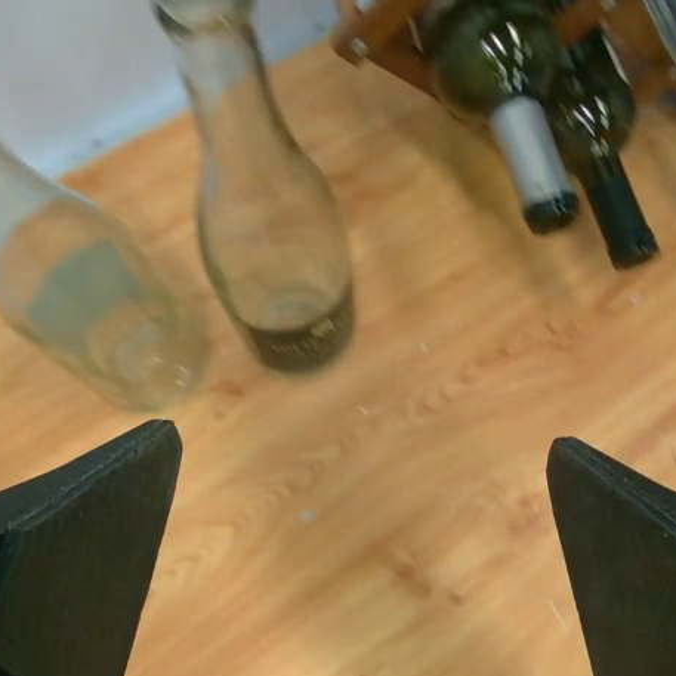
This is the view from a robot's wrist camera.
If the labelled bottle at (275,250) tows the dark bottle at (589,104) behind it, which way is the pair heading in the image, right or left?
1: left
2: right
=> 1: left
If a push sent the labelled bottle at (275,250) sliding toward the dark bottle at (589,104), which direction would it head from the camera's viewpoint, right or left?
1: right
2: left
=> 1: right
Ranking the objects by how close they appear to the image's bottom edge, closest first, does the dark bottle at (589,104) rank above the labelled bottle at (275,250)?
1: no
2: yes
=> 1: no
